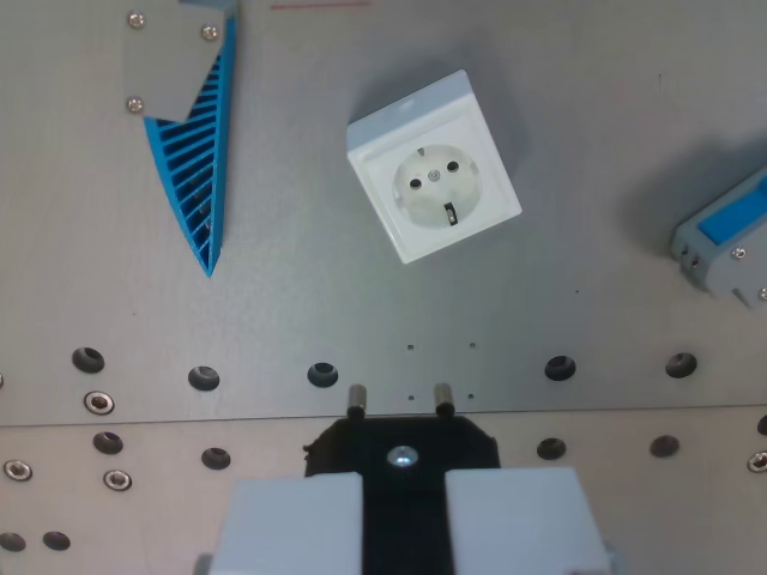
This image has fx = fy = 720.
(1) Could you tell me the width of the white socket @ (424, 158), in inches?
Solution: About 2.3 in.
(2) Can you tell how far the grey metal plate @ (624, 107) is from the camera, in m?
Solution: About 0.359 m.
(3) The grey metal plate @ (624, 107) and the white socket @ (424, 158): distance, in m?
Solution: About 0.107 m.
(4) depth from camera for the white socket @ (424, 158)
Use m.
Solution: About 0.332 m.
